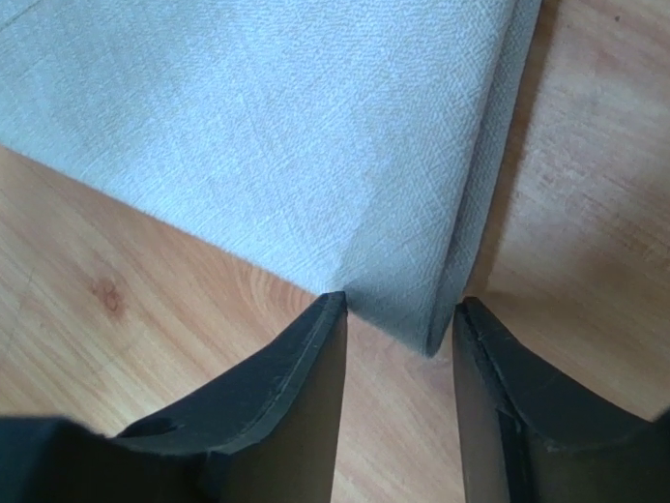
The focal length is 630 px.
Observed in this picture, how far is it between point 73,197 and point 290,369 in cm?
15.9

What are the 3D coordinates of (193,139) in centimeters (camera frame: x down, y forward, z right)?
(-3.1, 17.8, -3.9)

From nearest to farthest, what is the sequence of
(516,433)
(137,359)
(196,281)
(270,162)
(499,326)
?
(516,433), (499,326), (270,162), (196,281), (137,359)

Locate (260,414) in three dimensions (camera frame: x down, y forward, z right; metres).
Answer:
(0.021, 0.082, -0.009)

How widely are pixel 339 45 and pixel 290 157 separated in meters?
0.031

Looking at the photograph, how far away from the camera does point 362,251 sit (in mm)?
155

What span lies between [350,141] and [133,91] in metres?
0.071

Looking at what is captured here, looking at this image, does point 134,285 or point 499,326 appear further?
point 134,285

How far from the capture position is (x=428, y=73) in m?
0.139

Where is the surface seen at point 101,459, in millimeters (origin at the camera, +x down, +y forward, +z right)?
(14, 44, -15)

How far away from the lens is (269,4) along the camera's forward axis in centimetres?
16.0

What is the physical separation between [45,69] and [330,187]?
0.102 metres

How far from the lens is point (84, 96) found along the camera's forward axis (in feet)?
0.630

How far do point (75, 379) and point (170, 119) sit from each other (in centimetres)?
12.0

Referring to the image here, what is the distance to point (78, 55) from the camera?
19.2 centimetres

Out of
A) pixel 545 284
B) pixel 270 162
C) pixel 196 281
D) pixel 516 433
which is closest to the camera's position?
pixel 516 433

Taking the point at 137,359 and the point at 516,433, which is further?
the point at 137,359

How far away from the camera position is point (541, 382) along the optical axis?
0.090 m

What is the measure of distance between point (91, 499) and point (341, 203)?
0.119m

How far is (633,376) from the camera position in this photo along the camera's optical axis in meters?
0.134

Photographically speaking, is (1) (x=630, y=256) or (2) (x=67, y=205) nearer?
(1) (x=630, y=256)

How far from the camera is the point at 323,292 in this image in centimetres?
16.7

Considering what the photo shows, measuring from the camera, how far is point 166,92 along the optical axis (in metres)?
0.180
